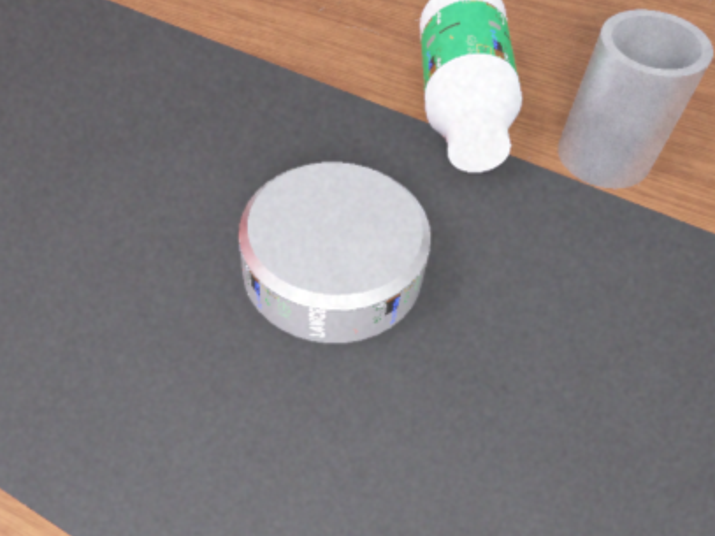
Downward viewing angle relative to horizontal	52°
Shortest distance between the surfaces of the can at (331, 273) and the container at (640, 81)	105 millimetres
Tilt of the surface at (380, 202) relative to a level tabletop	0°
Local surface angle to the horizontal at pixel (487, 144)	90°
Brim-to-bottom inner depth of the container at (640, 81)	65 millimetres
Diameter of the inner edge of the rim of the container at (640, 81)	41 millimetres
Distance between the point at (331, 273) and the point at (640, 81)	169 millimetres
